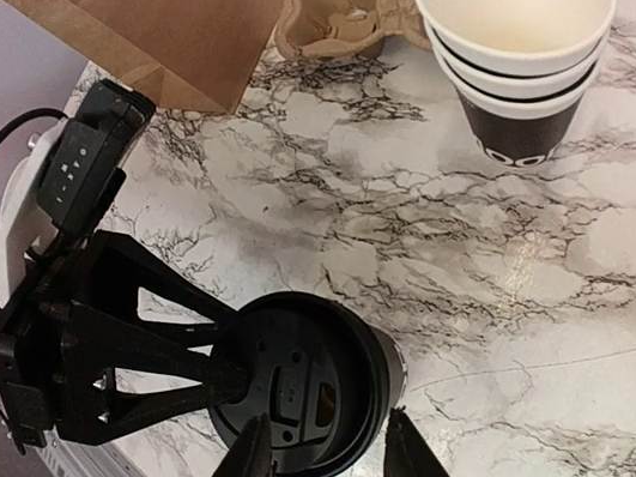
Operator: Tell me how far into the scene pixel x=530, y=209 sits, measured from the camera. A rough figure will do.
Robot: about 25 cm
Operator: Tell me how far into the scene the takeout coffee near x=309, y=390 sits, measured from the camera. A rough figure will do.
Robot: about 16 cm
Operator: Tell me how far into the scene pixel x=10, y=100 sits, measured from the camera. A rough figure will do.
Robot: about 50 cm
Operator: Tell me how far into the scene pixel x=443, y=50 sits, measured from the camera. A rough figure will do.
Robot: about 16 cm
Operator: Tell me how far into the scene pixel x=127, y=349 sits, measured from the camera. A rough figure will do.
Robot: about 14 cm
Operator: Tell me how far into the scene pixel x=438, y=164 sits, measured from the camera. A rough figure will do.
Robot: about 28 cm
